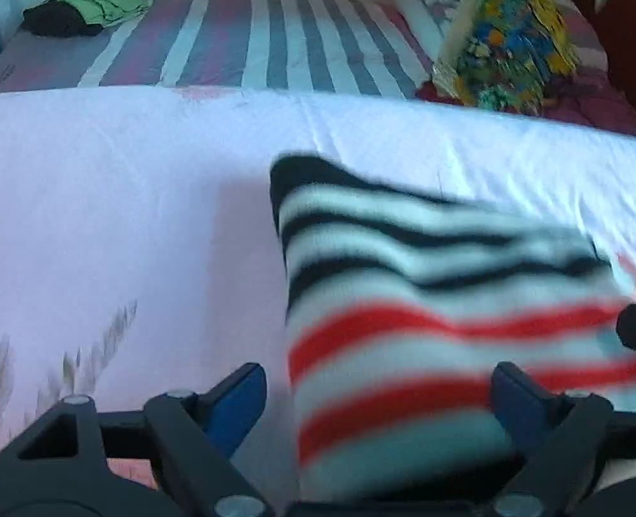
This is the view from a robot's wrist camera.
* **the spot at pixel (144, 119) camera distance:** 358 millimetres.
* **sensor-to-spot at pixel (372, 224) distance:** 240 millimetres.
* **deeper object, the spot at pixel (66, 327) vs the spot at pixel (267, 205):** The spot at pixel (267, 205).
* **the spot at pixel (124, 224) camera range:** 277 millimetres.
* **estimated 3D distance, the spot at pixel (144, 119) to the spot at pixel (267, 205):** 145 millimetres.
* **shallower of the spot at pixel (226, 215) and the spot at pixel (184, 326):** The spot at pixel (184, 326).
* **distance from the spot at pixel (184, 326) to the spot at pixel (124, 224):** 87 millimetres.
